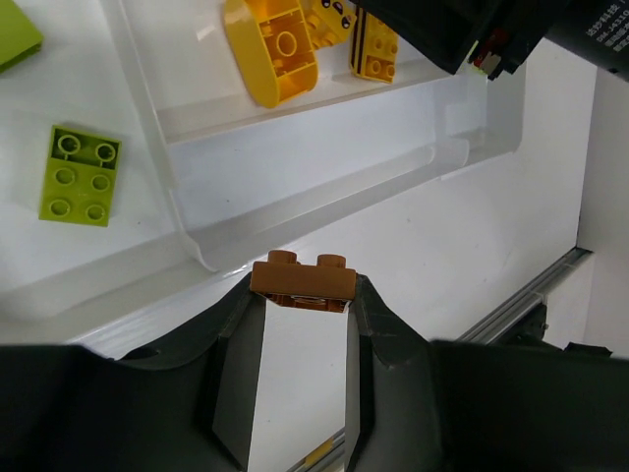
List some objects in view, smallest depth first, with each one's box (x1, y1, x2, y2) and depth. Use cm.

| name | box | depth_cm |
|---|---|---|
| green toy brick | [39, 126, 122, 227] | 19.4 |
| yellow toy brick | [223, 0, 318, 108] | 21.6 |
| white plastic tray | [0, 0, 208, 343] | 21.7 |
| yellow toy brick | [306, 0, 356, 49] | 24.2 |
| white plastic tray | [101, 0, 524, 271] | 26.8 |

